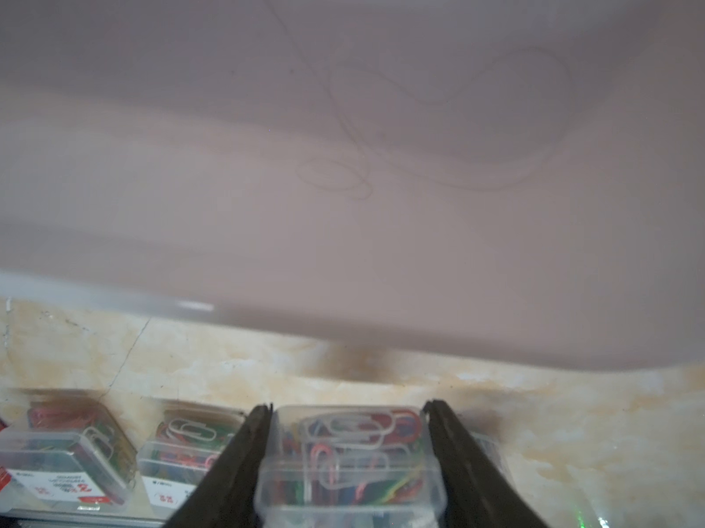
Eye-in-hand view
The range from the camera to the spot at pixel (x=255, y=97) is 9 cm.
As far as I can tell, the spot at pixel (x=547, y=80) is 9 cm from the camera.
Taking depth into account, the spot at pixel (x=255, y=97) and the spot at pixel (x=377, y=122) are 4 cm apart.
Between the spot at pixel (x=270, y=341) and the spot at pixel (x=347, y=466), the one that comes first in depth is the spot at pixel (x=347, y=466).
